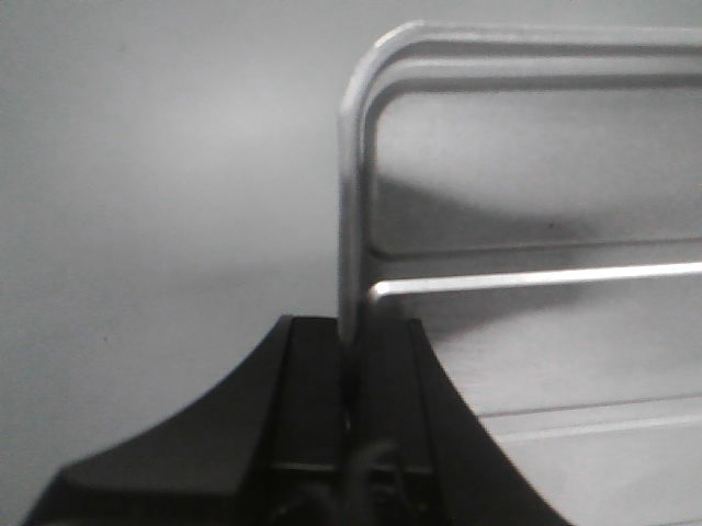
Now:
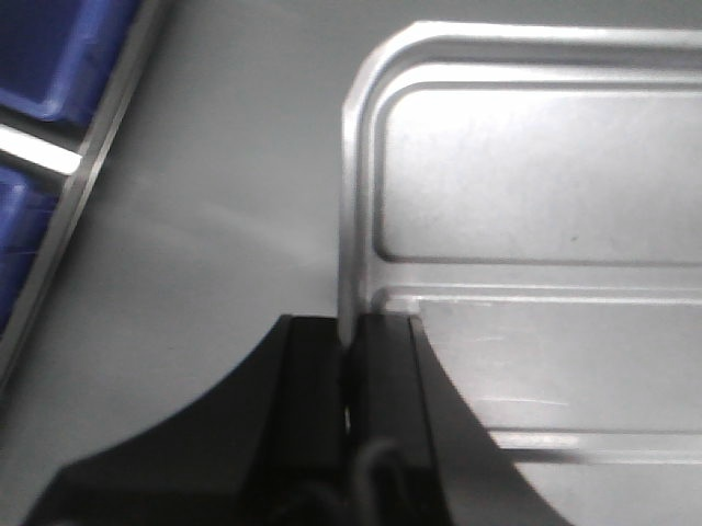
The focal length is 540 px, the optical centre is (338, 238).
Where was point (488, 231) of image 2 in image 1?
[474, 172]
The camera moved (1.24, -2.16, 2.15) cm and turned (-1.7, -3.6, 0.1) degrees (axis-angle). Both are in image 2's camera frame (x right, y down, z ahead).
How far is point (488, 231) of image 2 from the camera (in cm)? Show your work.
In image 1: (474, 172)
Lens distortion: small
Corrected for the turn = (474, 172) rotated by (1.7, 3.6, -0.1) degrees = (511, 154)
Parallax in y = 154 - 231 = -77 px
Pixels from centre = 154 - 238 = -84 px
Depth = (focal length * move down - pixels from centre * move ahead) / parallax = (540 * (-2.16) - (-84) * 2.15) / (-77) = (-1166.4 - (-180.6)) / (-77) = -985.8 / (-77) = 12.8 cm
